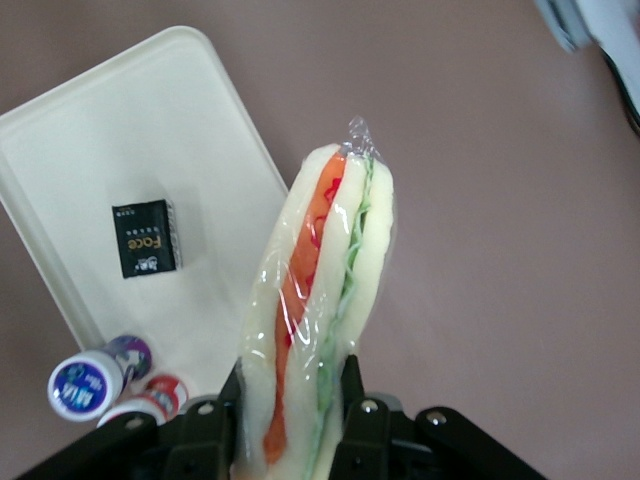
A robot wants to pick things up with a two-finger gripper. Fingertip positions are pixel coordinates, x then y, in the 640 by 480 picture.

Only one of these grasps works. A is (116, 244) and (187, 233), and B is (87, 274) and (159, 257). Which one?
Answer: A

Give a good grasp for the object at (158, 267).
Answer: [[144, 196], [163, 280]]

